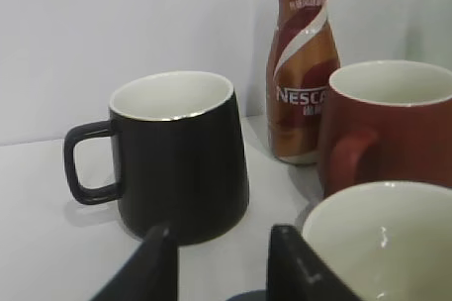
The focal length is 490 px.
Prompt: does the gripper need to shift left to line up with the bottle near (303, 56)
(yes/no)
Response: No

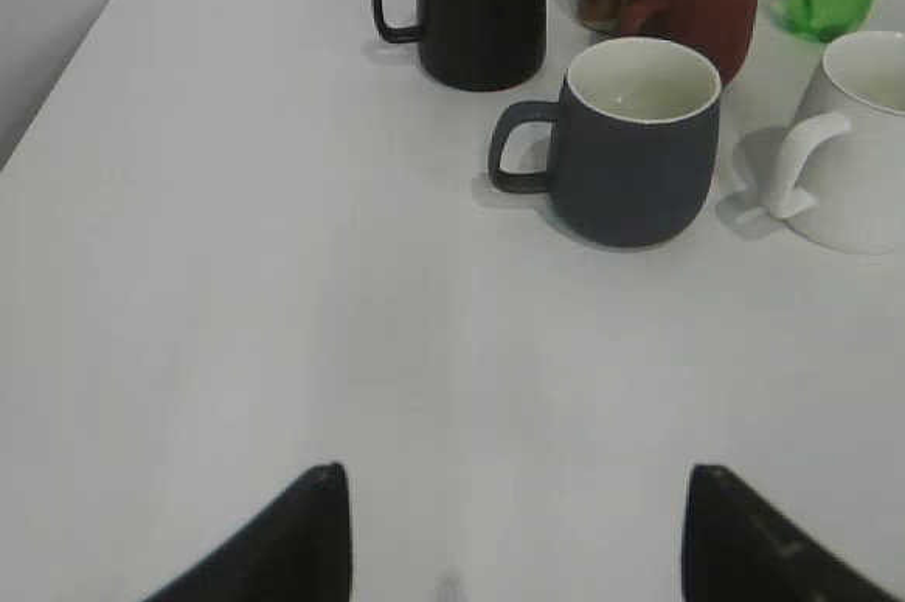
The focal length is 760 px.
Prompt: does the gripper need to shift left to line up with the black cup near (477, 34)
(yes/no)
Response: Yes

